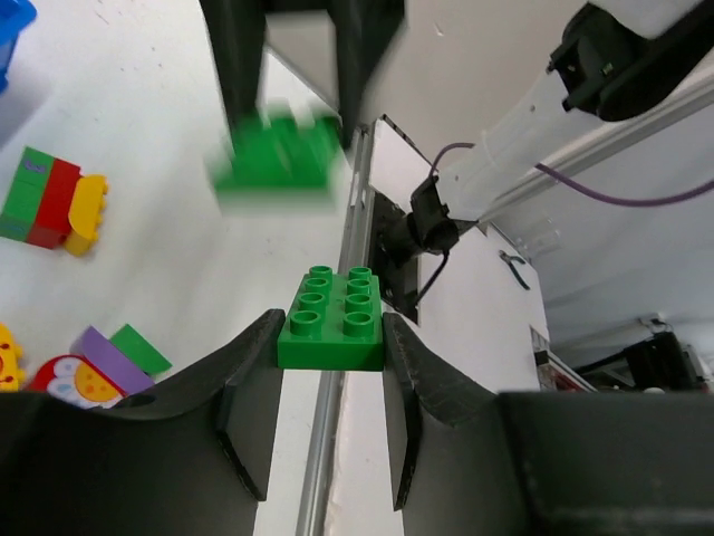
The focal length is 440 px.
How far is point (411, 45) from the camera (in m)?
0.731
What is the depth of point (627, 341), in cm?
242.6
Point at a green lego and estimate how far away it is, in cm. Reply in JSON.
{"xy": [281, 155], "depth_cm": 11.6}
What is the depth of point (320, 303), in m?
0.146
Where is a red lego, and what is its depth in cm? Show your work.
Pixel: (50, 229)
Endpoints: (44, 247), (73, 164)
Span in the image = sqrt((73 - 44)^2 + (247 - 164)^2) = 88 px
Actual span: about 7.0 cm
Distance = focal length * actual span / span in the image = 440 * 7.0 / 88 = 35.0 cm
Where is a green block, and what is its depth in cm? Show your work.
Pixel: (129, 343)
Endpoints: (117, 331), (161, 371)
Span in the image = sqrt((161 - 117)^2 + (371 - 331)^2) = 59 px
Actual span: about 4.4 cm
Distance = focal length * actual span / span in the image = 440 * 4.4 / 59 = 32.8 cm
